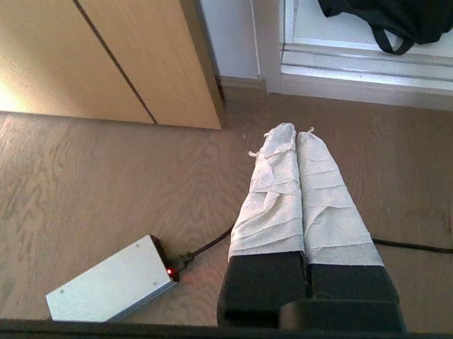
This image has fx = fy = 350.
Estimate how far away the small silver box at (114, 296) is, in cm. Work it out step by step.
True size ~ 10.6 cm
Edges: (96, 265), (124, 314)
Size in pixels = sqrt((124 - 96)**2 + (314 - 265)**2) = 56 px
Distance = focal length * true size / size in pixels = 350 * 10.6 / 56 = 66.2 cm
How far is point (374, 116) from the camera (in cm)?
81.4
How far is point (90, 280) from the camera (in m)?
0.638
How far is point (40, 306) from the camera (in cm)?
67.7
